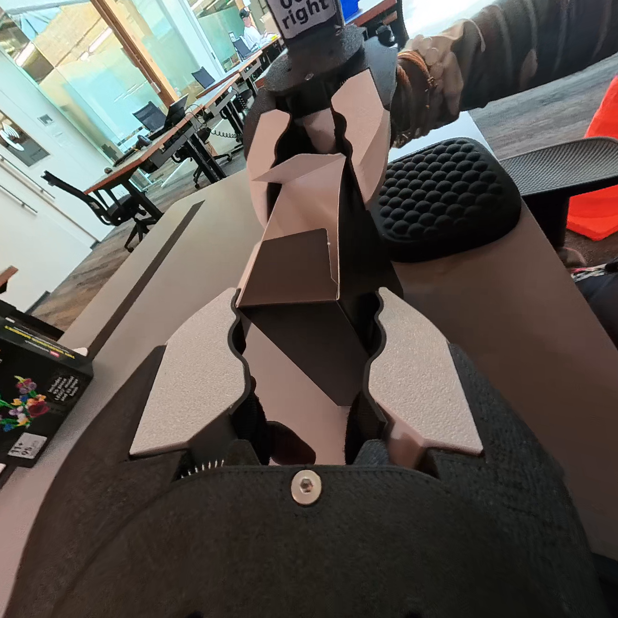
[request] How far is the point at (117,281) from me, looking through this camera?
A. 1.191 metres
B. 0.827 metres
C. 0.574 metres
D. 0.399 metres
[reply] C
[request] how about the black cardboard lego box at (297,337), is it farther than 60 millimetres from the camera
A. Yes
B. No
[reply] A
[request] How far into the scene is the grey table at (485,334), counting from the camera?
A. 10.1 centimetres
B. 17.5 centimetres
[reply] B
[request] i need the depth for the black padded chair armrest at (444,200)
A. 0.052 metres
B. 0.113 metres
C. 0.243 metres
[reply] C
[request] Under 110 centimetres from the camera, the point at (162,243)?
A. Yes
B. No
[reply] A
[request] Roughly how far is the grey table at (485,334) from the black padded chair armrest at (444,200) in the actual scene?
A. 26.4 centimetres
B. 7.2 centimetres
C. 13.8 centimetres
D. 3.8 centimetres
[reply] C
